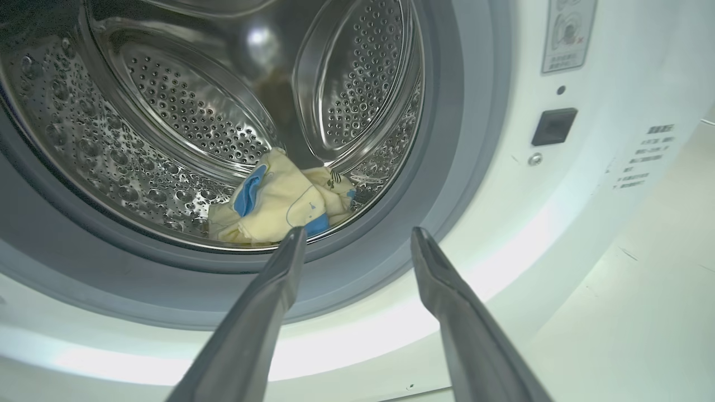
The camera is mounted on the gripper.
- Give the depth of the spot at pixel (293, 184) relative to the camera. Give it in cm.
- Around 31.7cm
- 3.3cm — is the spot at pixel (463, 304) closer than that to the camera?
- No
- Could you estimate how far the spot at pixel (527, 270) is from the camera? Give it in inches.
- Around 8.9in
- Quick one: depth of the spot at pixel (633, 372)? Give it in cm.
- Around 46.0cm
